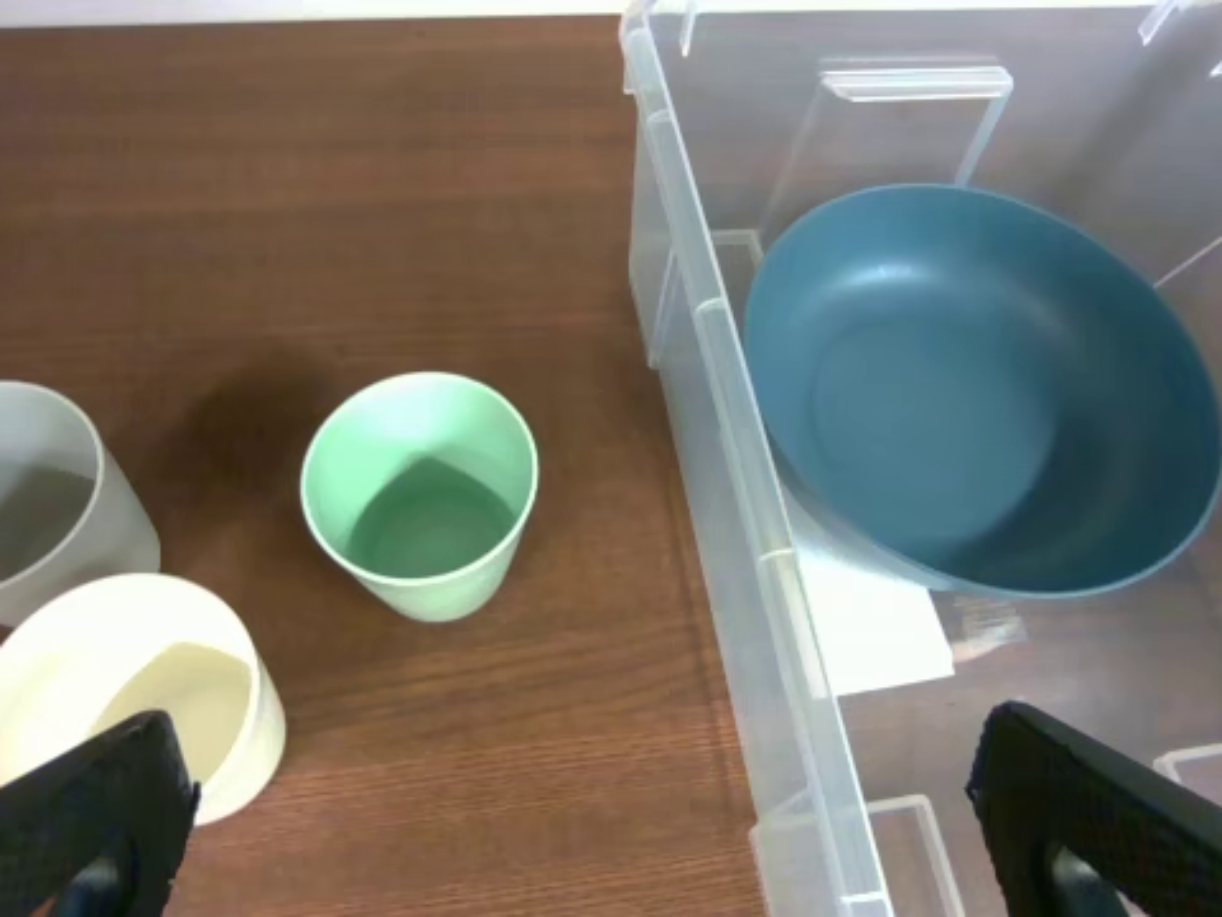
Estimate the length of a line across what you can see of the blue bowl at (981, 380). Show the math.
True size ≈ 20.4 cm
Opposite edges: (790, 229), (1173, 554)
Size in pixels = √((1173 - 790)² + (554 - 229)²) = 502 px
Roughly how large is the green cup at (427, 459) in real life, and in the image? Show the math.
True size ≈ 8.1 cm
Opposite edges: (374, 592), (461, 377)
Size in pixels = √((461 - 374)² + (592 - 377)²) = 232 px
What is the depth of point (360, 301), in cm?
40.5
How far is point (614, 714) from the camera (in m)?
0.326
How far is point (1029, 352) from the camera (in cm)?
40.8
